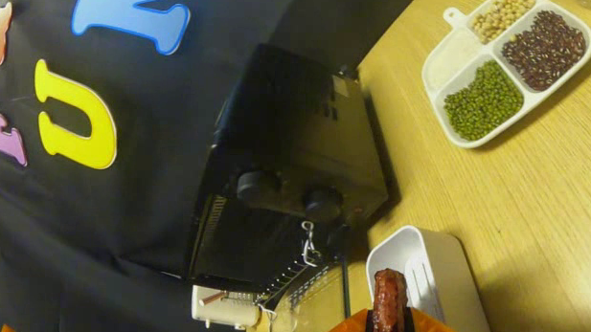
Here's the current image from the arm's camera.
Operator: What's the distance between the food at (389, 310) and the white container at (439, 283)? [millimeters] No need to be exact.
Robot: around 83 mm
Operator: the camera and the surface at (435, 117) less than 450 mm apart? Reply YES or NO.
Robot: YES
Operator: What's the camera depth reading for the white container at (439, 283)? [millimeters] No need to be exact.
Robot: around 158 mm
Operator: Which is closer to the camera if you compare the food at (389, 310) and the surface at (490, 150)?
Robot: the food at (389, 310)
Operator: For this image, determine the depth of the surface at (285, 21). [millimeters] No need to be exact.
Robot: around 471 mm
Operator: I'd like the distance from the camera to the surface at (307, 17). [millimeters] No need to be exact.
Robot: around 462 mm
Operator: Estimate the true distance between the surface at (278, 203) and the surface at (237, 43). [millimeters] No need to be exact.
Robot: around 382 mm
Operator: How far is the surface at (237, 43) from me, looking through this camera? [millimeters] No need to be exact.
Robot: around 512 mm
